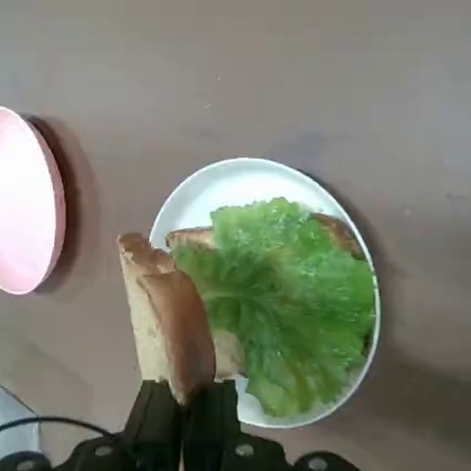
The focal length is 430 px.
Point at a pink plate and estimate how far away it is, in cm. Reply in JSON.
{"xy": [12, 203], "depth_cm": 48.6}
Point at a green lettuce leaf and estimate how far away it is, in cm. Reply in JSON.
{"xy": [277, 284], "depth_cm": 25.4}
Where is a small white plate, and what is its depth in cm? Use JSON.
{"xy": [238, 181], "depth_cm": 29.0}
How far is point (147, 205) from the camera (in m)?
0.362
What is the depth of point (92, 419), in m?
0.467
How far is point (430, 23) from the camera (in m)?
0.216
